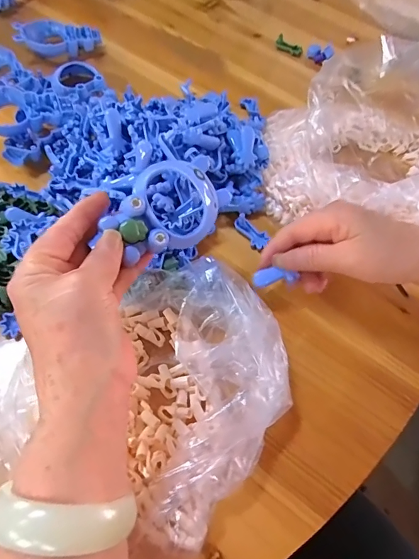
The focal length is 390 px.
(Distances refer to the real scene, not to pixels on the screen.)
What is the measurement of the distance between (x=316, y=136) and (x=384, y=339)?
7.60 inches

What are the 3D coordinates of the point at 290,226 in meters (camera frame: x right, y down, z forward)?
(0.063, -0.041, 0.303)

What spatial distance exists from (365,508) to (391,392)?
22.2cm

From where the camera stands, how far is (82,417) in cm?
18.4

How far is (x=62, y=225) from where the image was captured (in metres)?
0.24

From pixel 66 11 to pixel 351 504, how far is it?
753 mm

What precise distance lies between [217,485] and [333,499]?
0.271 feet

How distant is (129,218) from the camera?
0.832 ft

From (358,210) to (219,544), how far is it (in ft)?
0.79

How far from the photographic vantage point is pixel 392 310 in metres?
0.34

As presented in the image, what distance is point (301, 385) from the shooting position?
30.0 centimetres

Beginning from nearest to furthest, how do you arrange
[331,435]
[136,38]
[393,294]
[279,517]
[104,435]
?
[104,435] < [279,517] < [331,435] < [393,294] < [136,38]

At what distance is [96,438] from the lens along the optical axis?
18.8 cm

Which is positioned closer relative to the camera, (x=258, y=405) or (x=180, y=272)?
(x=258, y=405)

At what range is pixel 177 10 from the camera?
0.61m

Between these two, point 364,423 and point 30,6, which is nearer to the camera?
point 364,423

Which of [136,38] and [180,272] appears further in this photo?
[136,38]

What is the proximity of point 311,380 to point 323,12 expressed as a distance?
61.8cm

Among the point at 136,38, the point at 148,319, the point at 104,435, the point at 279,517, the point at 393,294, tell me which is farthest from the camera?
the point at 136,38

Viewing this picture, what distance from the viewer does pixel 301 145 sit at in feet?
1.21

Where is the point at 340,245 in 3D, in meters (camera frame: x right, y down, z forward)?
(0.096, -0.025, 0.286)

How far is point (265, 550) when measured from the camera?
243 mm

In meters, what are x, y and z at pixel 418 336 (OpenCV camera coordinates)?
(0.178, 0.048, 0.333)
